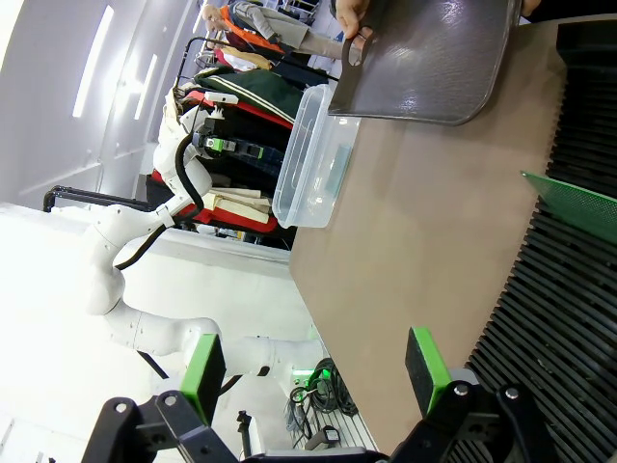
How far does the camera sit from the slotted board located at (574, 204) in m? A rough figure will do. 0.2
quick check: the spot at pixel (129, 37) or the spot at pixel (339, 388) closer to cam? spot at pixel (339, 388)
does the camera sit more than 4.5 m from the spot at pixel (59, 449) no
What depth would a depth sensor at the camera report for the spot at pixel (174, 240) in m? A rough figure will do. 2.0
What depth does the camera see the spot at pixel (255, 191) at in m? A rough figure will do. 2.0
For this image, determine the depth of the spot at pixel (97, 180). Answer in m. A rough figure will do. 3.7
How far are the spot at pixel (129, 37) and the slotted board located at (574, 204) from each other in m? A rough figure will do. 4.5
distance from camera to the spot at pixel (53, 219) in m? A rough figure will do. 1.7
